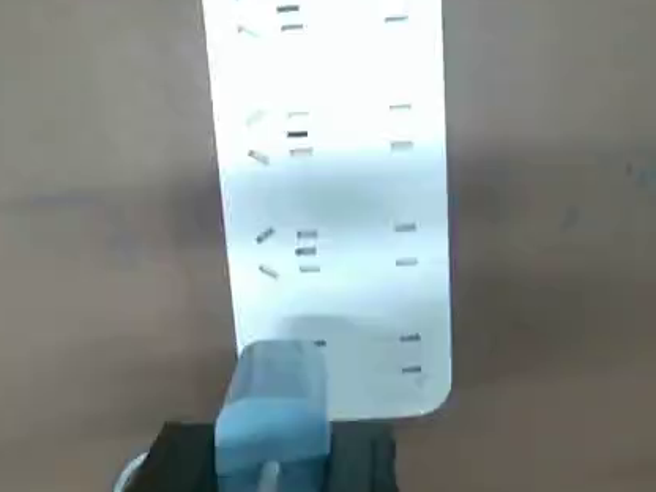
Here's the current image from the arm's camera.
point [273, 453] to the Apple phone charger @ [273, 423] straight line (millimetres):
7
greater camera distance (the Apple phone charger @ [273, 423], point [59, 123]):
point [59, 123]
the power strip @ [324, 147] camera depth (millimetres):
224
point [273, 453] camera depth (millimetres):
132
straight-line distance the power strip @ [324, 147] to point [374, 155] (millimetres):
19
farther target (point [215, 279], point [207, 445]):
point [215, 279]
estimated depth of point [374, 155] (millimetres):
224
